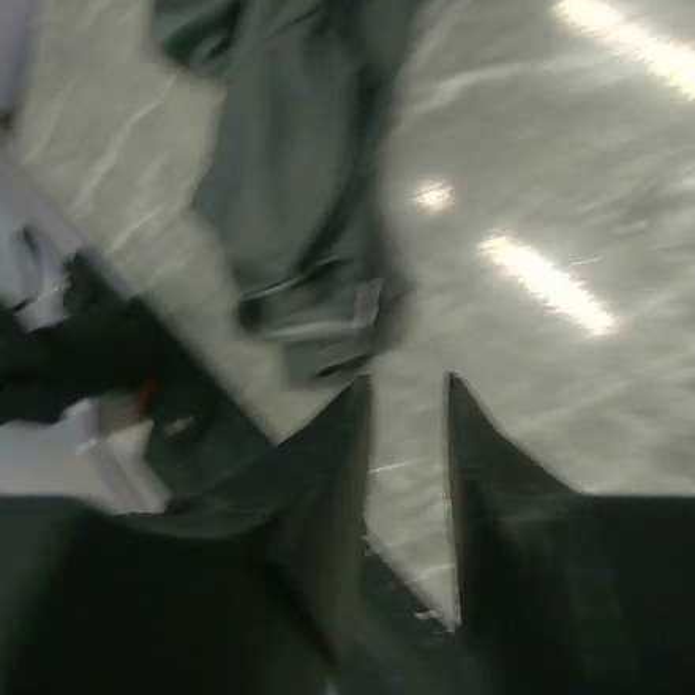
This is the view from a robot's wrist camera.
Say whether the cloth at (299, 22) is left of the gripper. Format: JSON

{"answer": true}

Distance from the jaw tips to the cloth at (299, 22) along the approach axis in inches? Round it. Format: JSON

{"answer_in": 10}

